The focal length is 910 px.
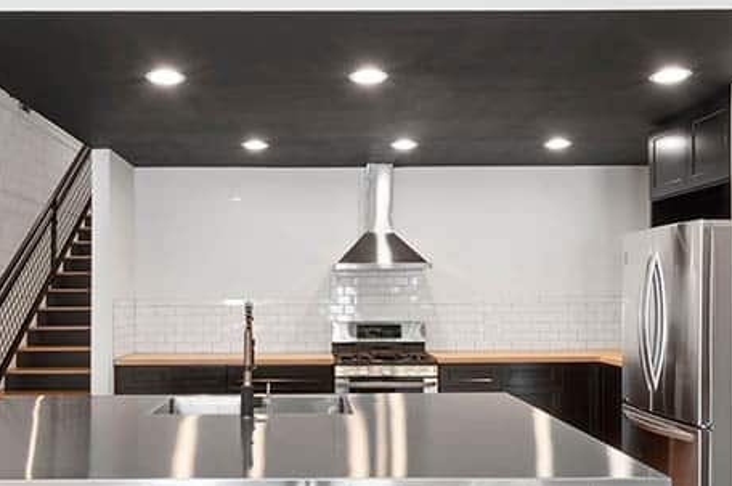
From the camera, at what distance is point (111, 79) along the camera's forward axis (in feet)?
14.2

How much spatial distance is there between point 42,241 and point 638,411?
596 cm

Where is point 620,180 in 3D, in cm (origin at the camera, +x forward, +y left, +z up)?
(755, -204, 50)

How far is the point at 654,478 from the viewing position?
2.38m

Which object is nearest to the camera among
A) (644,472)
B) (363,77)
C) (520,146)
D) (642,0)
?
(644,472)

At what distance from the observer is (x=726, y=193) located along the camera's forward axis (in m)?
5.57

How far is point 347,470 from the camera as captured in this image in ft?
7.93

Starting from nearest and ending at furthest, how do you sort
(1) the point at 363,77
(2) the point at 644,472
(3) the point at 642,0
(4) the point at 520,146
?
(2) the point at 644,472 < (3) the point at 642,0 < (1) the point at 363,77 < (4) the point at 520,146

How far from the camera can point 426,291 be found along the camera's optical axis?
7384 mm

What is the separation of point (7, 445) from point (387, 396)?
6.08ft

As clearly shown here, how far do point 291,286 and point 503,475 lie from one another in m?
4.99

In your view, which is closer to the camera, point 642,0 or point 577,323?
point 642,0

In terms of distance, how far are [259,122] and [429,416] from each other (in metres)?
2.61

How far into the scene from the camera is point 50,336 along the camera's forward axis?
7.97m

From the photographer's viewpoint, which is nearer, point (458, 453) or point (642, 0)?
point (458, 453)

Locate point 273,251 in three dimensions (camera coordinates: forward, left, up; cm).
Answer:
(732, 75, -7)

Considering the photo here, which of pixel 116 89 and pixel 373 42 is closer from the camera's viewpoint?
pixel 373 42

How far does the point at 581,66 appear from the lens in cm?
428

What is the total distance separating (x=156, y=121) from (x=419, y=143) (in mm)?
1893

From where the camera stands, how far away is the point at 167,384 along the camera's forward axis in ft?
21.1

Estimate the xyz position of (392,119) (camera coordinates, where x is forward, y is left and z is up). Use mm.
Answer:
(5460, -150, 729)

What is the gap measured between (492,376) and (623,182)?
2.07m

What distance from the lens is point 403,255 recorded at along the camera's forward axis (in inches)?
277
